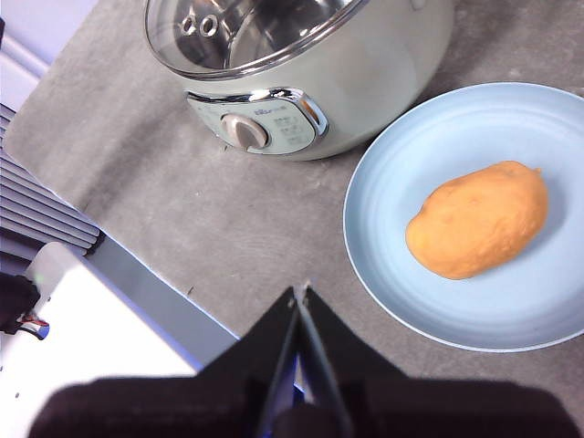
the spot at pixel (x=94, y=154) z distance from camera = 56.1 centimetres
the spot at pixel (x=528, y=302) z distance from camera = 27.0 centimetres
camera-to-spot at pixel (x=307, y=283) distance = 34.9 centimetres
the spot at pixel (x=333, y=163) depth value = 38.4 centimetres
camera depth of the spot at pixel (x=127, y=419) = 5.2 centimetres
the spot at pixel (x=14, y=297) depth = 45.9 centimetres
